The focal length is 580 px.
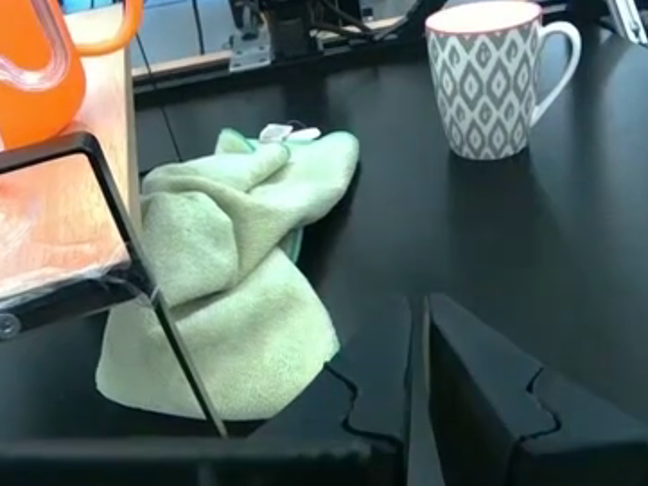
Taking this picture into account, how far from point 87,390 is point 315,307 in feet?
0.447

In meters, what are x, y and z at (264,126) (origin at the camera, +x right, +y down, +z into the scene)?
(-0.058, -0.117, 0.583)

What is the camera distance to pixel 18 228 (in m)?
0.180

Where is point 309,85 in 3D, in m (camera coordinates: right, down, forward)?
(-0.015, -0.179, 0.655)

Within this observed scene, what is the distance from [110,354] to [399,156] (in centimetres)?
28.0

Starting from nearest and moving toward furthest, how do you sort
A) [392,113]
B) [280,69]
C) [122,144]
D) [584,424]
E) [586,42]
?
[584,424] → [122,144] → [392,113] → [586,42] → [280,69]

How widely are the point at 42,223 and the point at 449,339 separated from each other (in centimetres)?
14.4

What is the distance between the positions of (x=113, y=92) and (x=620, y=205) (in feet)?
1.028

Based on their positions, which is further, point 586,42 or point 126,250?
point 586,42

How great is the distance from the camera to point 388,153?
19.26 inches

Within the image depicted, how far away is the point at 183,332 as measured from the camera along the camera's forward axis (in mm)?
279

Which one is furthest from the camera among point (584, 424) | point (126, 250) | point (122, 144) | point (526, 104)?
point (526, 104)

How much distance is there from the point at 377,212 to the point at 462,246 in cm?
7.5

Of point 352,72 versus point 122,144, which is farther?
point 352,72

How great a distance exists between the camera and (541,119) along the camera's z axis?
0.489 meters

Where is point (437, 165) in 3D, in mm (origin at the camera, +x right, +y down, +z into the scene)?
(91, -62, 457)

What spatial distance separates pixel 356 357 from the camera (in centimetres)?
7.8

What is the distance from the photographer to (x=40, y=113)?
7.17 inches

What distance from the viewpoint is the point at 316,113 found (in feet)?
1.919

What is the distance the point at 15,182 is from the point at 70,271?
0.063 meters

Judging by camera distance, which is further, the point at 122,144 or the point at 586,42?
the point at 586,42

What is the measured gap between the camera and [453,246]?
0.372 meters

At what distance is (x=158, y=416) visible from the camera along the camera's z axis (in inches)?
12.06
